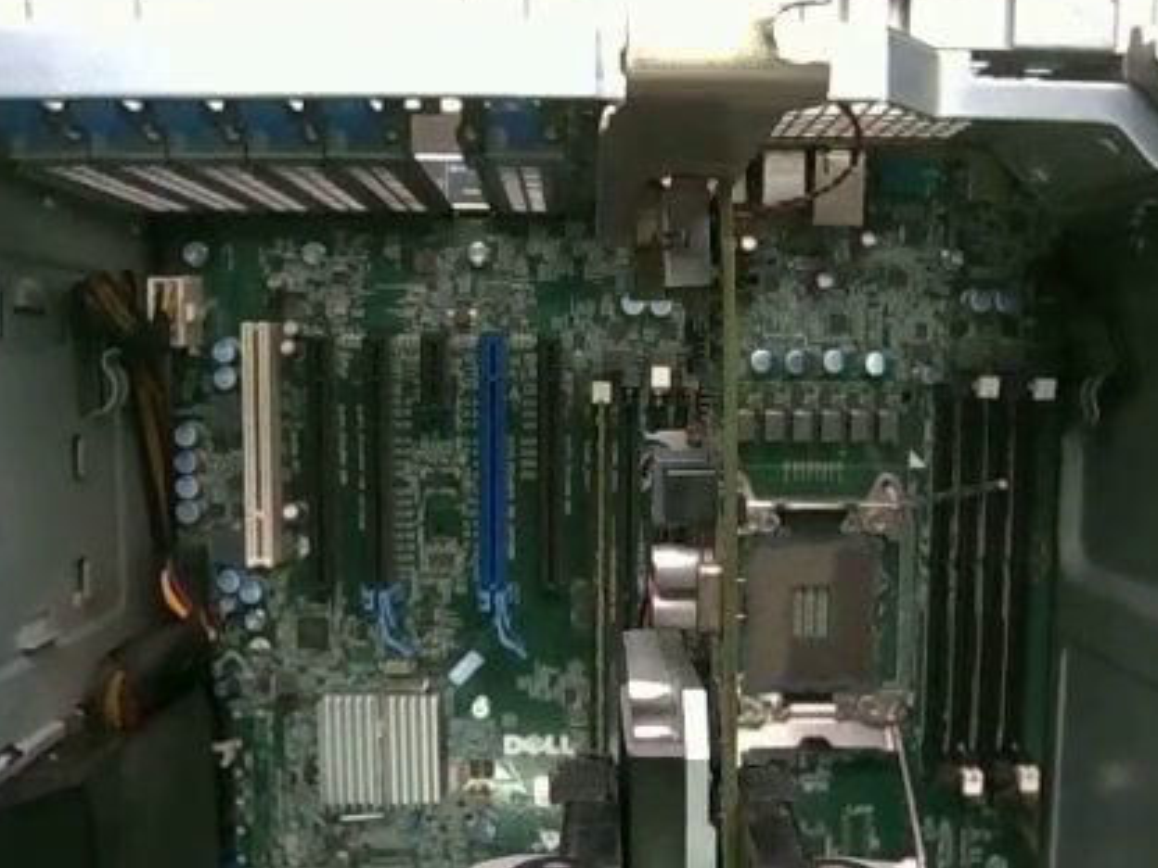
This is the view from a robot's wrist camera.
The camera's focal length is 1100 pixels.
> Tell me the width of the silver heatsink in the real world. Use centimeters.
4.4 cm
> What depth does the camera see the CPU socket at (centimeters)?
40.0 cm
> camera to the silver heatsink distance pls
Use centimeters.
39.6 cm
